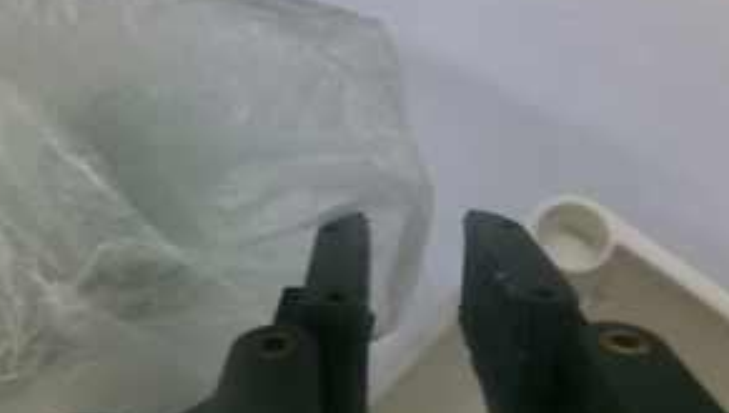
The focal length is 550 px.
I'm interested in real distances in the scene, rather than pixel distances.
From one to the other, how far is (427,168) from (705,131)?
0.368 ft

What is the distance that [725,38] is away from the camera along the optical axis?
0.779 feet

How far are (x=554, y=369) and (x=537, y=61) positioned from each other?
0.20 metres

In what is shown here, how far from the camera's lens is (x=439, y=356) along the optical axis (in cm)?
12.6

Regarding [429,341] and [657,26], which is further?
[657,26]

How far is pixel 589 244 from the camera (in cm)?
12.2

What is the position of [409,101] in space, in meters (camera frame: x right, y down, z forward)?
(0.020, -0.047, 0.245)

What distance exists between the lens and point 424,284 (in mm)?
205

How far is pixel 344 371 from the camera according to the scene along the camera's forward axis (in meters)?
0.07

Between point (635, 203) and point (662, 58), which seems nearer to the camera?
point (635, 203)

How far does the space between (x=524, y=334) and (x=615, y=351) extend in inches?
0.46

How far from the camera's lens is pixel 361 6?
0.28 meters

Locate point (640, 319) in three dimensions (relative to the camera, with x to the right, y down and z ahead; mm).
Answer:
(67, 27, 131)

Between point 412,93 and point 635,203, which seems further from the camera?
point 412,93

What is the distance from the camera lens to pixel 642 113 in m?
0.23

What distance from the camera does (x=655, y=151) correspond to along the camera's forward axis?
217 mm

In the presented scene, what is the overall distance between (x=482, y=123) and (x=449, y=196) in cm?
3.8

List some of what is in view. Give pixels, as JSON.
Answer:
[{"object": "bag", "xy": [86, 176]}]
